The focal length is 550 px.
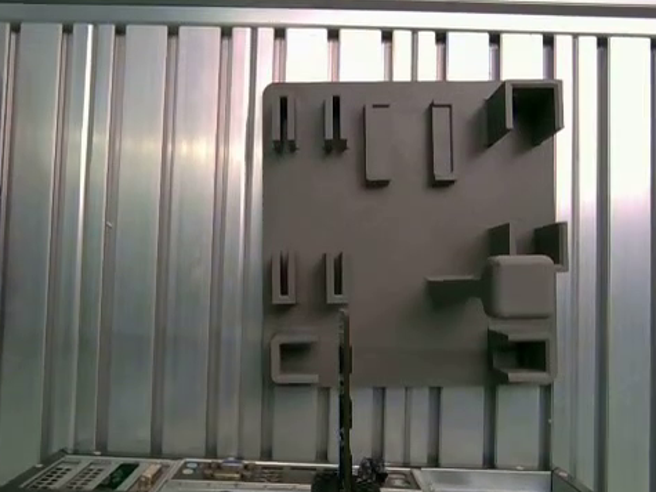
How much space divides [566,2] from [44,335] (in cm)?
45.2

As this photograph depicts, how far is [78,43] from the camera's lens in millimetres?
400

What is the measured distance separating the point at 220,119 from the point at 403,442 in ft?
0.875

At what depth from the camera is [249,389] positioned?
38.3cm

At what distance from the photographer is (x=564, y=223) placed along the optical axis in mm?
353

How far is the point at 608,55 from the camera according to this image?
0.412 m

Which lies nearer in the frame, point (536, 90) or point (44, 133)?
point (536, 90)

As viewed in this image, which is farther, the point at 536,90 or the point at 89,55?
the point at 89,55

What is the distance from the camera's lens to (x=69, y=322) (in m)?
0.384

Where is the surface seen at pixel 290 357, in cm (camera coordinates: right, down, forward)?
(-2.5, 7.5, 36.5)

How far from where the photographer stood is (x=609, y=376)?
38.9 cm

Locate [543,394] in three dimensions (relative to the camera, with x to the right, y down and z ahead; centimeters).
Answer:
(15.3, 10.6, 38.7)

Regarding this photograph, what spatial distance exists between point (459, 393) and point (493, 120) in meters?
0.192

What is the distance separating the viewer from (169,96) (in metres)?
0.400

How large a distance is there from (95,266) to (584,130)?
0.368 m

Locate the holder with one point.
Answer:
(406, 207)

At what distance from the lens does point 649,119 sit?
40.7 centimetres
